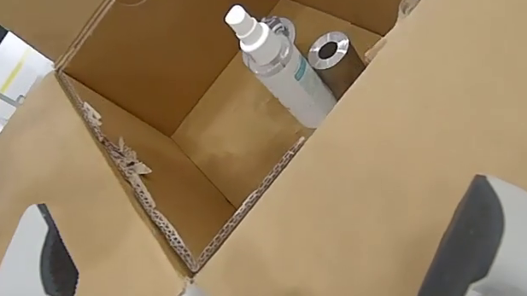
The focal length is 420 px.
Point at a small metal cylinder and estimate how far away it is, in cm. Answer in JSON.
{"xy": [332, 55], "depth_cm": 37.1}
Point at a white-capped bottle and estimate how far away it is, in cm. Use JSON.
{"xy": [275, 60], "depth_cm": 32.6}
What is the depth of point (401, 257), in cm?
16.1
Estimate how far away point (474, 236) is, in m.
0.091
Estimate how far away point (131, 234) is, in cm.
23.7
